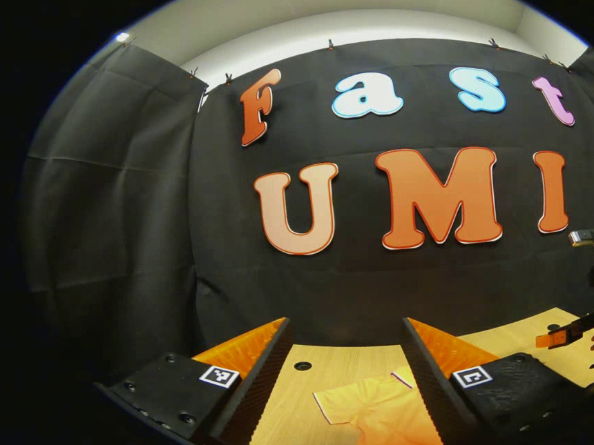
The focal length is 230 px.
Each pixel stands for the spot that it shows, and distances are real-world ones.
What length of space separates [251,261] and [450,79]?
1.05 metres

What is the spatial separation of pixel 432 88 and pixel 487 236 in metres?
0.60

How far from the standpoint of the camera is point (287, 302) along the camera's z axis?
73.3cm

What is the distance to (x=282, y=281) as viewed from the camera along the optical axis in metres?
0.74

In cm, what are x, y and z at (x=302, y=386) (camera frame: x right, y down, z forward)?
(-2.1, 50.5, 45.0)

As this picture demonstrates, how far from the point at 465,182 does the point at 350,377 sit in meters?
0.73

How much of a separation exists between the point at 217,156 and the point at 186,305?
2.265ft

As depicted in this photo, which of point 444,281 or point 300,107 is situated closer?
point 444,281

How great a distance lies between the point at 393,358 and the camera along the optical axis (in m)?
0.51

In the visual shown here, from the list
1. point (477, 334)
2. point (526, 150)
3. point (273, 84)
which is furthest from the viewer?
point (273, 84)

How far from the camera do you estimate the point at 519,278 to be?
0.41 metres

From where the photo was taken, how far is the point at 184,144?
2.931ft

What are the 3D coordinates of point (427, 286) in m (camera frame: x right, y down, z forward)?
(0.390, 0.228, 0.564)

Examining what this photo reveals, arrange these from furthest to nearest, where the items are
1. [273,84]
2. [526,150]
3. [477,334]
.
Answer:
[273,84]
[477,334]
[526,150]

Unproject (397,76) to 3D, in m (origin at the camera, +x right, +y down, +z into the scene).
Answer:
(0.314, -0.605, 0.563)

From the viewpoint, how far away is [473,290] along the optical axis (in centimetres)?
49.9

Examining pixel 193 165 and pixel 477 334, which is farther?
pixel 193 165

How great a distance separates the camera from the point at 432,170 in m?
0.54

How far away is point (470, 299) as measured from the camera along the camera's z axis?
1.651 feet

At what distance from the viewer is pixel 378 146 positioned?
0.61 metres

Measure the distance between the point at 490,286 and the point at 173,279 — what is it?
1128 mm

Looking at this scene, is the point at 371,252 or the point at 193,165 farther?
the point at 193,165

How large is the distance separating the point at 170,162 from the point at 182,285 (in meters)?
0.58
